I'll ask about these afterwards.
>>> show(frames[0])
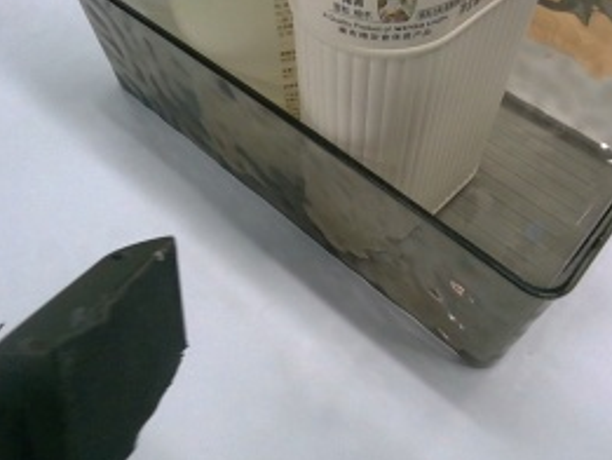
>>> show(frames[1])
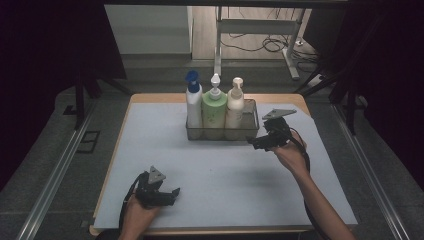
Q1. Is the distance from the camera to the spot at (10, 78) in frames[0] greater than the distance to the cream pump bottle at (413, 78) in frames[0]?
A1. Yes

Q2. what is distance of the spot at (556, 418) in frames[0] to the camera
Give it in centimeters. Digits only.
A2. 19.3

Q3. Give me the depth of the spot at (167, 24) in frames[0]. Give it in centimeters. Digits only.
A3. 21.0

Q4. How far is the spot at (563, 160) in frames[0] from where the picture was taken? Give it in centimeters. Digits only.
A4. 25.9

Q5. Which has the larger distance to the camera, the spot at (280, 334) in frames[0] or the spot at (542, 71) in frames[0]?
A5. spot at (542, 71) in frames[0]

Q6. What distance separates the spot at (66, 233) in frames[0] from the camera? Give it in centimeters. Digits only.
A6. 25.4

